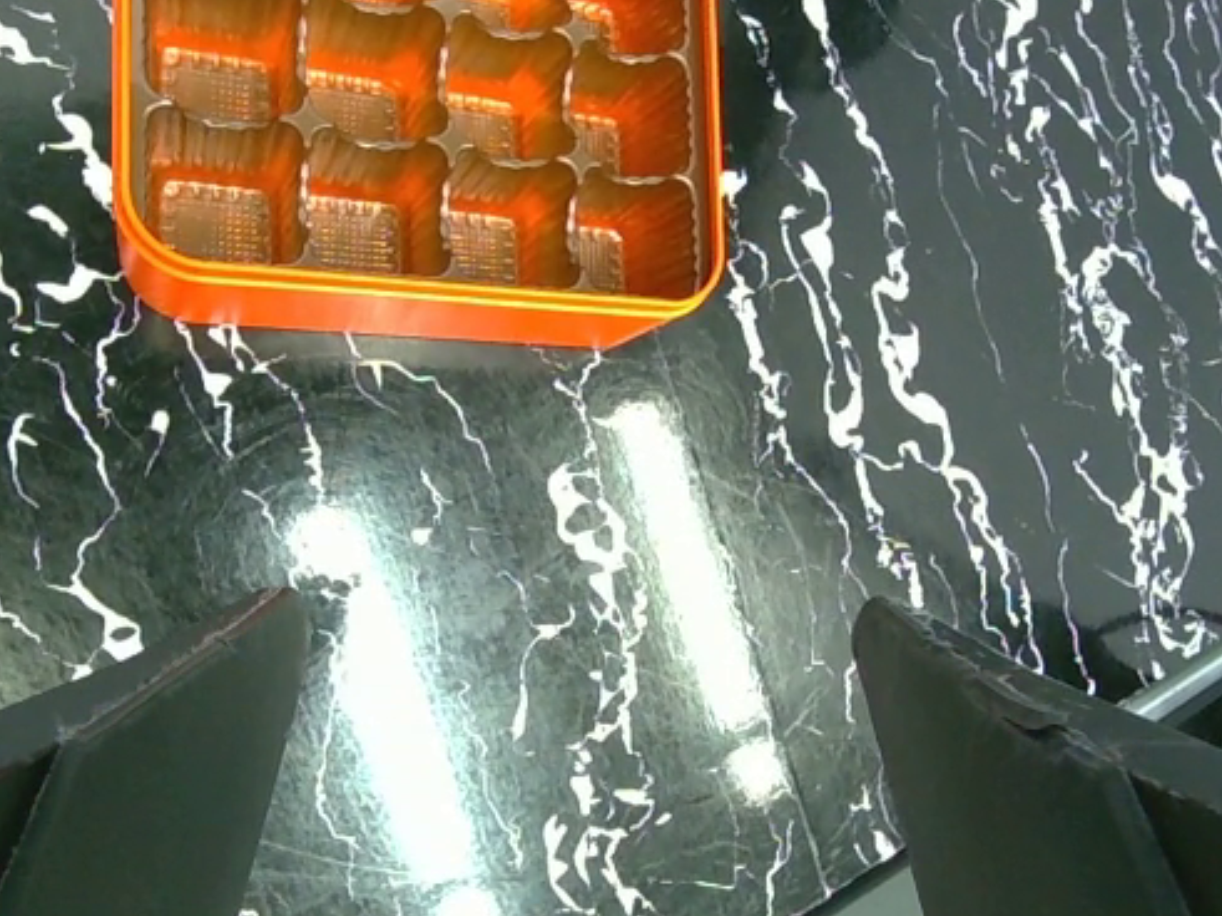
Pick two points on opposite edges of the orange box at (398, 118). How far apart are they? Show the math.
True size ≈ 18.4 cm
Edges: (115, 118), (718, 118)
Size in pixels = 718 - 115 = 603 px
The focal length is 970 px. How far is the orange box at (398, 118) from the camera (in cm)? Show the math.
Distance = focal length · true size / size in pixels = 970 · 18.4 / 603 = 29.6 cm
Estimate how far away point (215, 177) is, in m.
0.302
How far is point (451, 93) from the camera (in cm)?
33.6
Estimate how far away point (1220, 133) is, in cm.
53.3
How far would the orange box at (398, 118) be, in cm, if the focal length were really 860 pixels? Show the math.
Distance = focal length · true size / size in pixels = 860 · 18.4 / 603 = 26.2 cm
